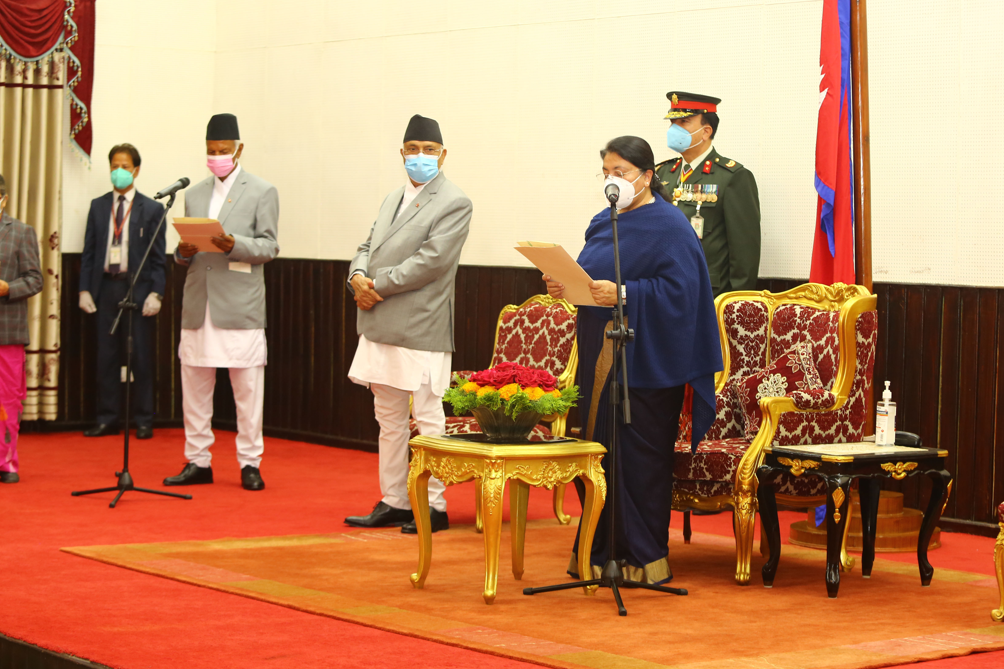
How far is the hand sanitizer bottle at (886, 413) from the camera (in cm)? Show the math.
Opposite edges: (887, 381), (884, 445)
Actual size ≈ 24.3 cm
Apparent size = sqrt((887 - 884)^2 + (445 - 381)^2) = 64 px
Focal length ≈ 1430 px
Depth = focal length * actual size / apparent size = 1430 * 24.3 / 64 = 543.0 cm
